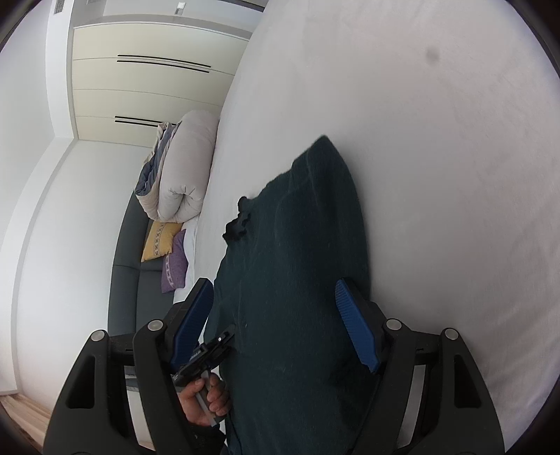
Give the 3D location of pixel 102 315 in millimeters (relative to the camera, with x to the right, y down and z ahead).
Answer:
(-1424, 715, 1251)

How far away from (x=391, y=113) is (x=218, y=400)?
0.495 meters

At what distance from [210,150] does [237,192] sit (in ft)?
2.727

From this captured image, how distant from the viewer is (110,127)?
1.682 metres

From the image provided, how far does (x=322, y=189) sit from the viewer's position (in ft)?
0.509

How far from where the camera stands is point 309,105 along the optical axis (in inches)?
8.73

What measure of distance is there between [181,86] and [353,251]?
6.886 ft

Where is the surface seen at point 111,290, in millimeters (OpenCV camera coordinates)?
(-1262, 474, 1262)

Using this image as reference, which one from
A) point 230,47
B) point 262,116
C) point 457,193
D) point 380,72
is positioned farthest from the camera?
point 230,47

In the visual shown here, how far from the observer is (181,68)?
53.45 inches

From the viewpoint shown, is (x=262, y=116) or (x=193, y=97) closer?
(x=262, y=116)

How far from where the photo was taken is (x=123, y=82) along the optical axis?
1.300m

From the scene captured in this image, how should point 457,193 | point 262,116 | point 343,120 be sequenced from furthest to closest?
point 262,116
point 343,120
point 457,193

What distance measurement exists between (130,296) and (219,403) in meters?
1.410

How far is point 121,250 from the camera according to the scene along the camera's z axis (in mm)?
1421

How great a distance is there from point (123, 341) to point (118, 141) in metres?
2.726

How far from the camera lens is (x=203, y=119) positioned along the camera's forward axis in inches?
45.27

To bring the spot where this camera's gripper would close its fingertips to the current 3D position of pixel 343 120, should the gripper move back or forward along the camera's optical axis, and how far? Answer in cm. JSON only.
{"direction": "forward", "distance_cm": 3.6}

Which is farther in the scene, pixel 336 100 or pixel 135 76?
pixel 135 76

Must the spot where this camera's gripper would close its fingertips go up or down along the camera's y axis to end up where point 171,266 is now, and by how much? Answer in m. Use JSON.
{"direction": "down", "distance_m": 0.209}

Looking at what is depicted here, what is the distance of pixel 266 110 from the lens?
0.359 metres

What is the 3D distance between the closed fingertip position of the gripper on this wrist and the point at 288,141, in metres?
0.195

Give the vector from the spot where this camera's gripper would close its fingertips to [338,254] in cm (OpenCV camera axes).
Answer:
(4.1, -1.9, 1.4)

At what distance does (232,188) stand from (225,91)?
165.3cm

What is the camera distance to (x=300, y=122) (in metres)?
0.235

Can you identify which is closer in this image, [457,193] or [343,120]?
[457,193]

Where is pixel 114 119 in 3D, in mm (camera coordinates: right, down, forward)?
(-1722, -1163, 1616)
